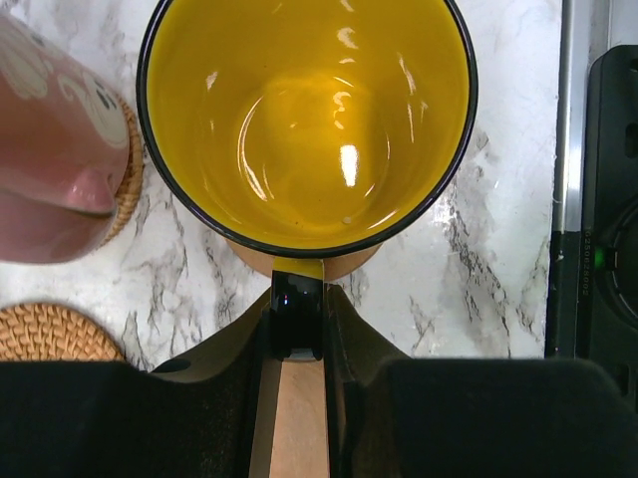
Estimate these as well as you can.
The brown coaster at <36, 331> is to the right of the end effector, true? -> Nope
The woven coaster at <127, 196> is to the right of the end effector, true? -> Nope
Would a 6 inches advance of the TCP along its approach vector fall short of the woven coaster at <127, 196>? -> Nope
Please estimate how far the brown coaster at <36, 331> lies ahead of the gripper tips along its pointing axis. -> It's 0.012 meters.
